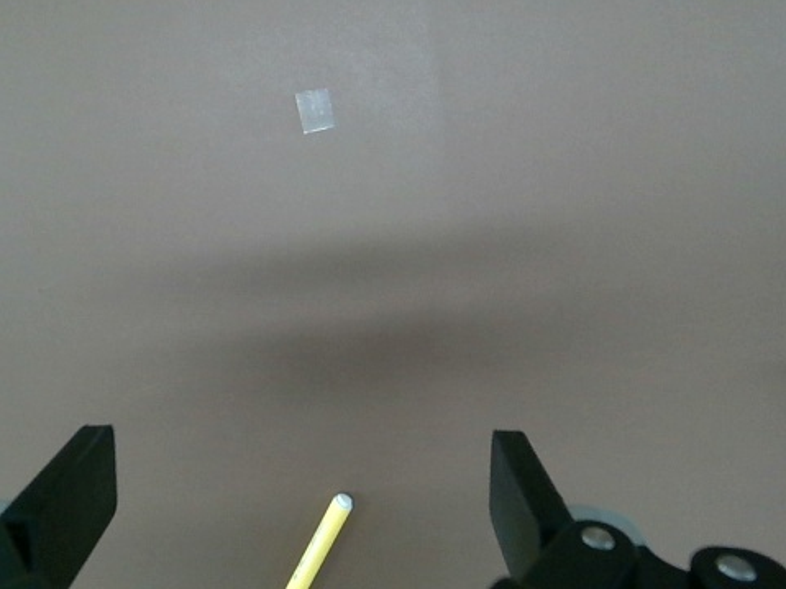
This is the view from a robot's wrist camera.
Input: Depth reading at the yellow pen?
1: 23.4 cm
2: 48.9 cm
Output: 2: 48.9 cm
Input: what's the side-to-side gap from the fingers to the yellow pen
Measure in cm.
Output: 0.8 cm to the right
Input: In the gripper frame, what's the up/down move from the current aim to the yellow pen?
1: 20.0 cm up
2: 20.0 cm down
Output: 2: 20.0 cm down
